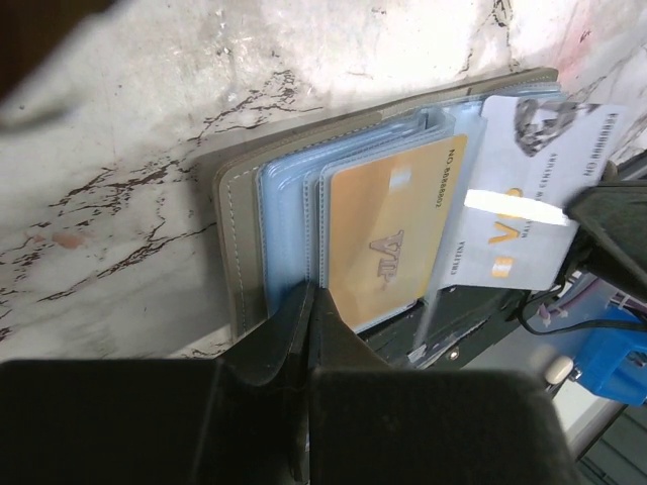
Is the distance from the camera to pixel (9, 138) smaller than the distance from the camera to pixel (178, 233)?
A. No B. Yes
B
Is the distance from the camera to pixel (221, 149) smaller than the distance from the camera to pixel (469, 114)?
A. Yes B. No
A
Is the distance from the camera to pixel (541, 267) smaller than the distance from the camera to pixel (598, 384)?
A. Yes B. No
A
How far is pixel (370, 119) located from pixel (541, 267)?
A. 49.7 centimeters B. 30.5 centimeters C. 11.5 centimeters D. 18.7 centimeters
C
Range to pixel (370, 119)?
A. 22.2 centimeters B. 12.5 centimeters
B
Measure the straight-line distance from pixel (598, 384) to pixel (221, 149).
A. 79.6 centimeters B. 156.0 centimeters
A
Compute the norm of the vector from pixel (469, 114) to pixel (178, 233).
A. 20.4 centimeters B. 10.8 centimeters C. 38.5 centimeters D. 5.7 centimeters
B
